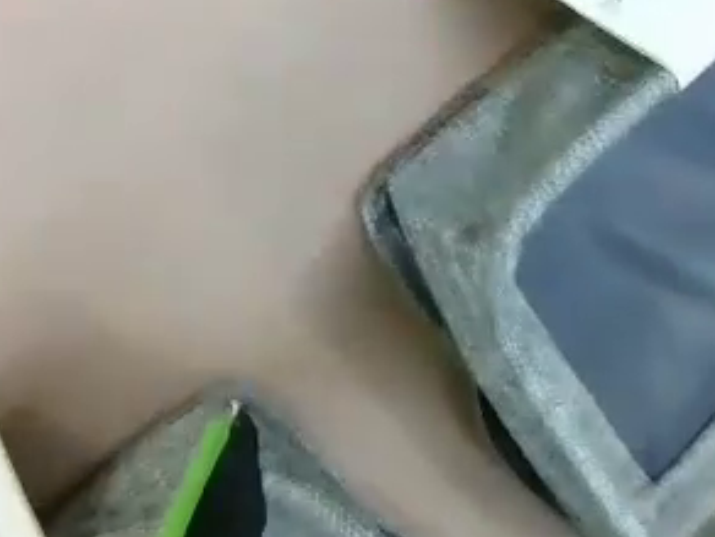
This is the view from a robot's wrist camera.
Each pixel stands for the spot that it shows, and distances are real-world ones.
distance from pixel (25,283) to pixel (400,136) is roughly 15 centimetres
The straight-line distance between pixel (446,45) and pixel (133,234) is 14 centimetres.
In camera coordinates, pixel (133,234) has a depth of 31 centimetres.
